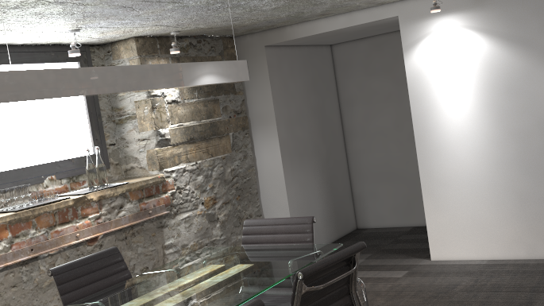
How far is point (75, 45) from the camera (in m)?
4.551
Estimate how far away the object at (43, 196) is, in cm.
464.0
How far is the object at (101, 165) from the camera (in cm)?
502.6
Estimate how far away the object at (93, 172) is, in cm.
494.7
